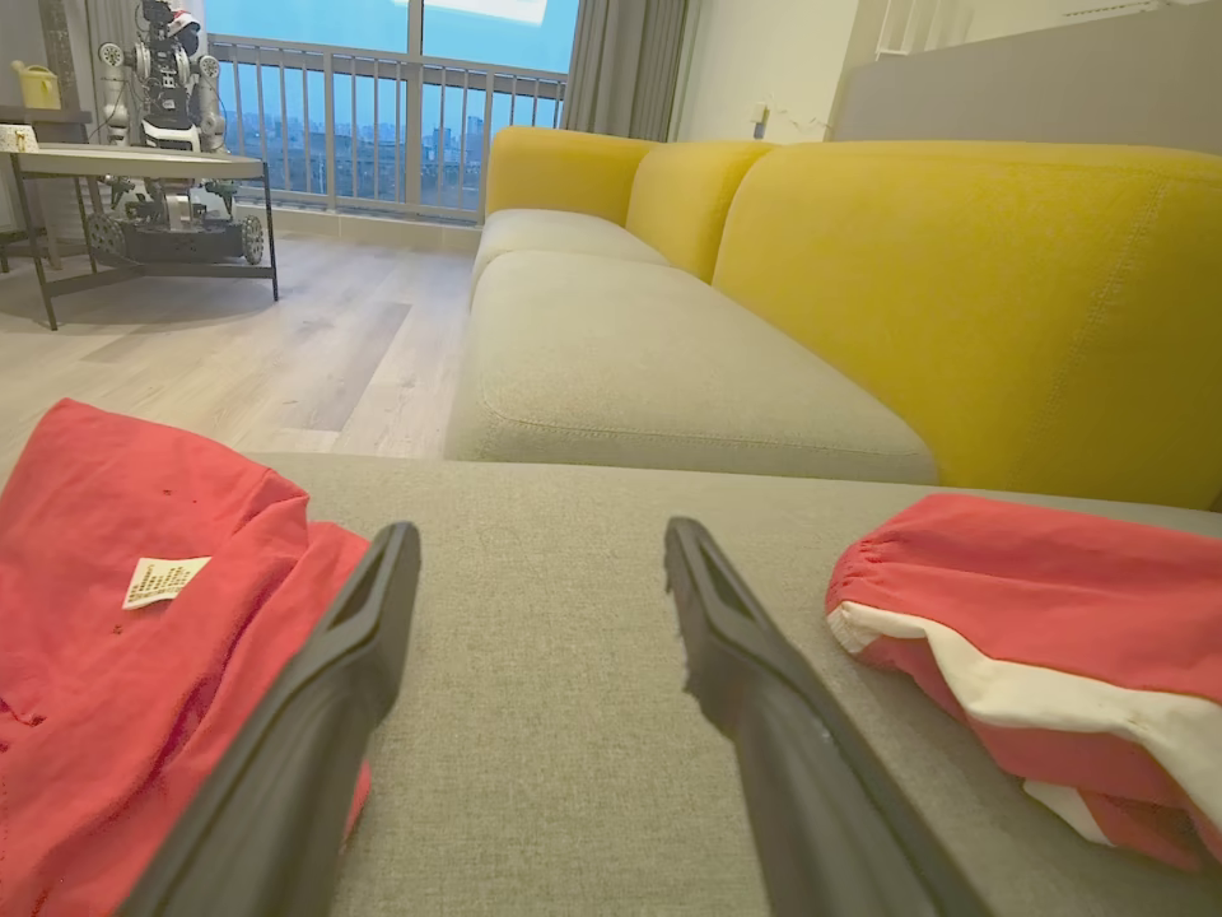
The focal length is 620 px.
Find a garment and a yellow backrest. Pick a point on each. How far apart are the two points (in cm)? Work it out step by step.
Garment: at (1133, 647), depth ≈ 21.9 cm
Yellow backrest: at (1066, 294), depth ≈ 62.2 cm
Offset across the image ≈ 41.3 cm
Depth offset = 62.2 - 21.9 = 40.3 cm
Total distance = √(offset across the image² + depth offset²) = √(41.3² + 40.3²) = 57.7 cm
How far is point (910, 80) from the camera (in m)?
1.381
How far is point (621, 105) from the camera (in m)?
3.352
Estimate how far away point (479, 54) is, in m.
3.438
